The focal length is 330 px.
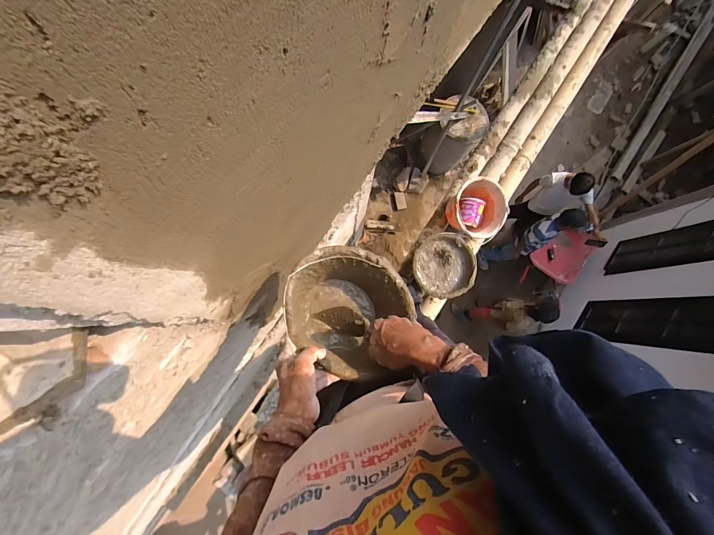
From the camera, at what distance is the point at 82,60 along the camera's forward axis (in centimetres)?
16.2

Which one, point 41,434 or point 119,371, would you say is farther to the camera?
point 119,371

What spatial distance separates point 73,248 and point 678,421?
360 millimetres

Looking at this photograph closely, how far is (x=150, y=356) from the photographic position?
0.496 m

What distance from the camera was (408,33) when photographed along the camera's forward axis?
1.762 ft

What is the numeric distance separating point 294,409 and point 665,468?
431 mm

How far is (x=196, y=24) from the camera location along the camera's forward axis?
0.205 m

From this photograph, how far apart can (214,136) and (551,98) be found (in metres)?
1.771

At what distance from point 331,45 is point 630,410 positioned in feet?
1.327

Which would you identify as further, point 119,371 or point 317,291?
point 317,291

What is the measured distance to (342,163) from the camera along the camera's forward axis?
2.390 feet

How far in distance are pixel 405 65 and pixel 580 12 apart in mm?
1535

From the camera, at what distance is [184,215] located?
319 millimetres

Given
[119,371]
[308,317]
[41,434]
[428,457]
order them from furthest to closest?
[308,317]
[119,371]
[41,434]
[428,457]

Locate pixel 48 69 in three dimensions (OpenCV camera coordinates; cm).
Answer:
(-14.1, -9.1, 15.2)

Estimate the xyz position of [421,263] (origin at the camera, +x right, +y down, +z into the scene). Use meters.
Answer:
(0.255, -0.017, 1.324)

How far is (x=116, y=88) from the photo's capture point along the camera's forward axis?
185 millimetres

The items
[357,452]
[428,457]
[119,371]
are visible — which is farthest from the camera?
[119,371]

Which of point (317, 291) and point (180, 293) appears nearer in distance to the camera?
point (180, 293)

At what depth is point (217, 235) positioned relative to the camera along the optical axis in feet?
1.316

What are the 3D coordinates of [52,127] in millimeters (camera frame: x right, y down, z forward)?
(-152, -70, 166)

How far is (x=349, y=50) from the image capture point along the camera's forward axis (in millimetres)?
410

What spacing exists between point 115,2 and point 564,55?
2003mm
